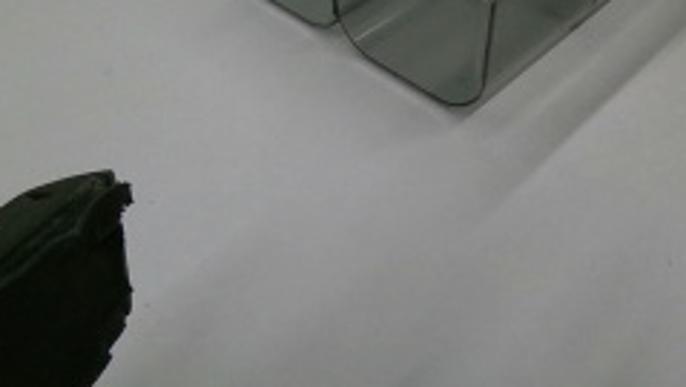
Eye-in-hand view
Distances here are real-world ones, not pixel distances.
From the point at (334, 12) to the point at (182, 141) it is 64 mm.
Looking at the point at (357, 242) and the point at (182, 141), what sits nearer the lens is the point at (357, 242).
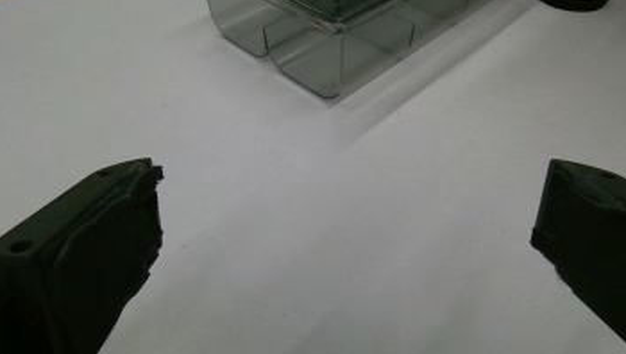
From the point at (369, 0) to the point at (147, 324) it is 178 mm.
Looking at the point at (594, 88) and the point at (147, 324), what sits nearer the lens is the point at (147, 324).
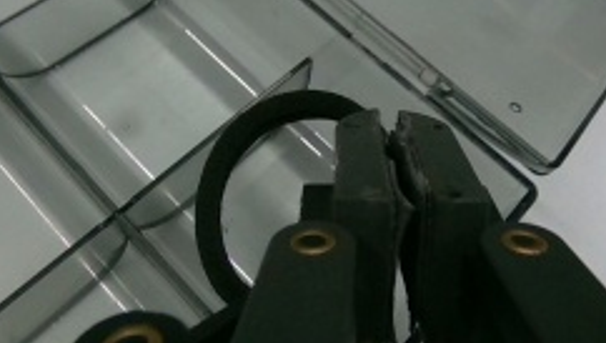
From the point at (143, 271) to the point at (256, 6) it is 88 mm.
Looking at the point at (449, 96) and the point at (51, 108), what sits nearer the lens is the point at (449, 96).
